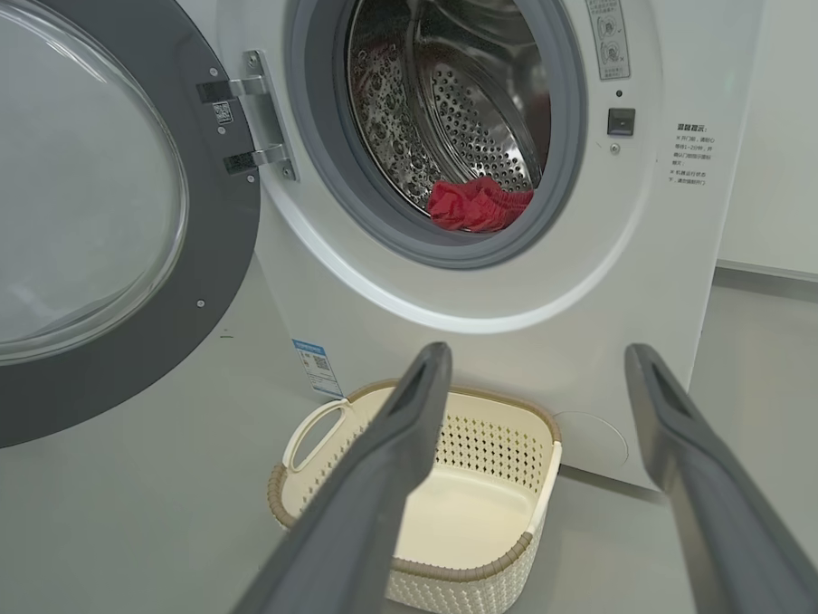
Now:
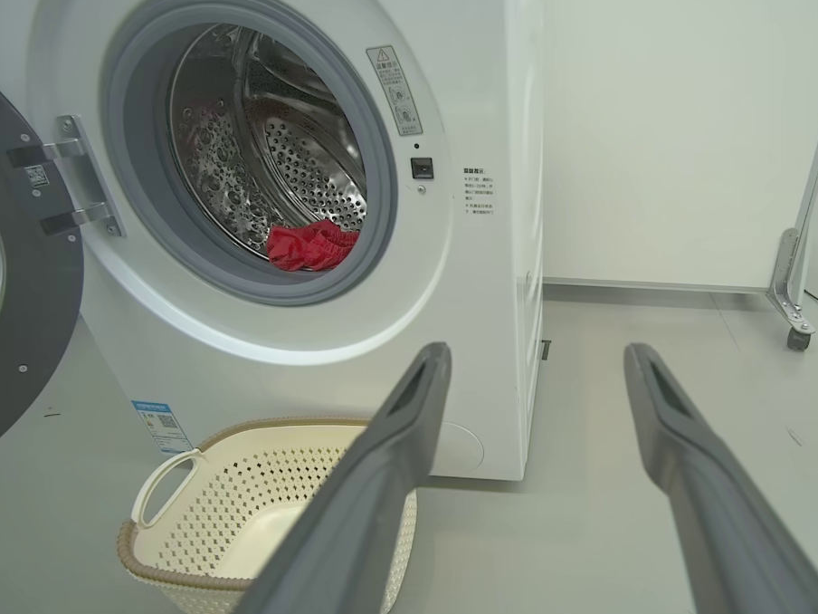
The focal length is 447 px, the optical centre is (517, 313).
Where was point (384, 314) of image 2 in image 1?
[544, 289]
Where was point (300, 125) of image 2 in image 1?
[468, 72]
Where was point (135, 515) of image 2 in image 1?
[286, 459]
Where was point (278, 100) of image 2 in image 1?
[448, 45]
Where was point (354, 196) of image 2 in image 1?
[512, 153]
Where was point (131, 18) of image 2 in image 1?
out of view
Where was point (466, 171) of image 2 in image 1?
[681, 128]
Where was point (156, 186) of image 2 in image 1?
[330, 130]
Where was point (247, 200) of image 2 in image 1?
[409, 151]
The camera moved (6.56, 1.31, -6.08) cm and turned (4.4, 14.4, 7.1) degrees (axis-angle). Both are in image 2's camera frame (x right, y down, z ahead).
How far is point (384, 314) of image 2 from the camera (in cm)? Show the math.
Same point in image 1: (544, 289)
Lens distortion: small
Corrected for the turn = (544, 289) rotated by (-4.4, -14.4, -7.1) degrees = (430, 327)
Shift in x = 430 − 384 = 46 px
Pixels from centre = 430 − 517 = -87 px
Depth = (focal length × move right − pixels from centre × move ahead) ÷ shift = (447 × 6.56 − (-87) × (-6.08)) ÷ 46 = (2932.32 − 528.96) ÷ 46 = 2403.36 ÷ 46 = 52.2 cm
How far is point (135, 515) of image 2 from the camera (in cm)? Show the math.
Same point in image 1: (286, 459)
Lens distortion: too large to triangulate
Depth by eye ≈ 42.8 cm
